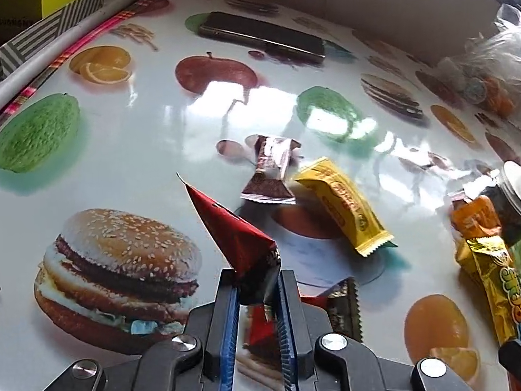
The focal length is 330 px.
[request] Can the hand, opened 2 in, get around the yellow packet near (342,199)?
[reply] Yep
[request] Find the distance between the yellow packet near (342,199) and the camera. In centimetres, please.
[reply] I'd say 21.2 cm.
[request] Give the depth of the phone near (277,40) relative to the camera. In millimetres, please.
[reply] Looks like 374 mm.
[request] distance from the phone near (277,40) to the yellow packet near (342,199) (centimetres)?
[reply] Best guess: 25.9 cm.
